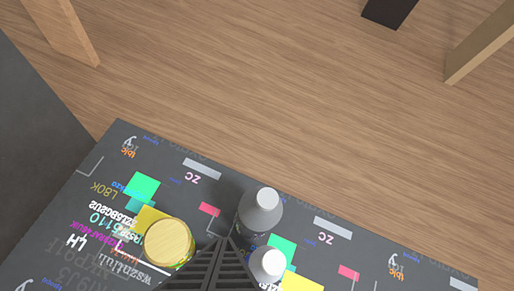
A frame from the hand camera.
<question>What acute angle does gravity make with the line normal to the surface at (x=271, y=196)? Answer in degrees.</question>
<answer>roughly 0°</answer>
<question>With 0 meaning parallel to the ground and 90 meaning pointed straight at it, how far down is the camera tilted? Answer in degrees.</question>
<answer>roughly 63°</answer>
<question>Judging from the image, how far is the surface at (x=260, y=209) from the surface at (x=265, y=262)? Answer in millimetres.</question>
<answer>roughly 69 mm</answer>
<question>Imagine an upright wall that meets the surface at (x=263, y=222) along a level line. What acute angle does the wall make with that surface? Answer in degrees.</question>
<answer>roughly 30°</answer>
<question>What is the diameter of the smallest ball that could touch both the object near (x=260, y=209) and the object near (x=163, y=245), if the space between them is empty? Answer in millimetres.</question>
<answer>roughly 76 mm</answer>
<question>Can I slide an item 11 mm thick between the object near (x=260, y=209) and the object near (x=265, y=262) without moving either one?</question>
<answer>yes</answer>
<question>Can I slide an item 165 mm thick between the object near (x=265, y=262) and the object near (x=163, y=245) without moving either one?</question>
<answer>no</answer>
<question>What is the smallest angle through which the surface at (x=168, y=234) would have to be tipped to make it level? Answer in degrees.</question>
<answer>roughly 0°</answer>
